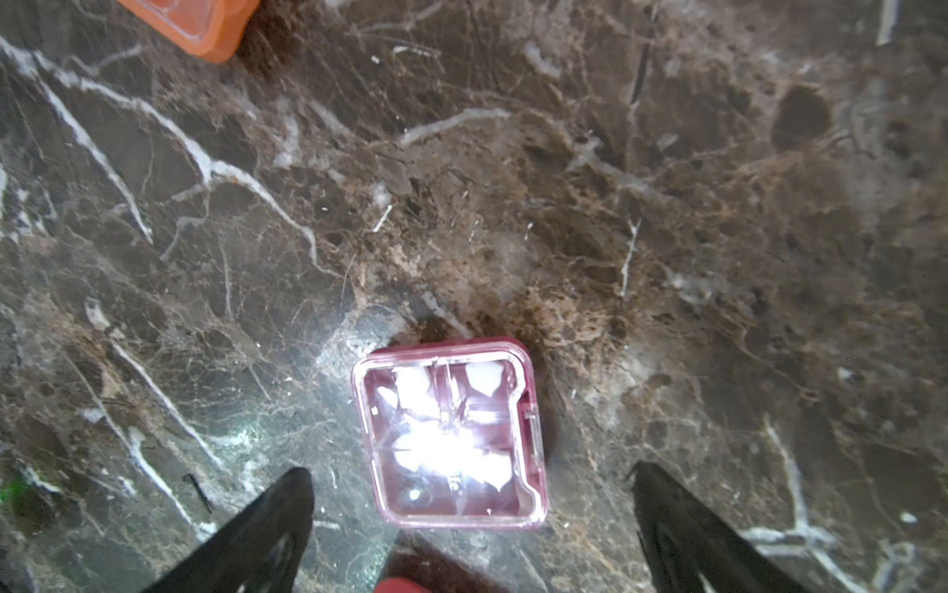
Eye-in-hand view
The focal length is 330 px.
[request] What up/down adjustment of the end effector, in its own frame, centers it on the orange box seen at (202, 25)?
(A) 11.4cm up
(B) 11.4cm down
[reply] A
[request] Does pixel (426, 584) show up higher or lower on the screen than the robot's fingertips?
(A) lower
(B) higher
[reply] A
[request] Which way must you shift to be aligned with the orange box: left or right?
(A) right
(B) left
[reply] B
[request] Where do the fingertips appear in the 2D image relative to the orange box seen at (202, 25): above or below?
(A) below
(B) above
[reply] A
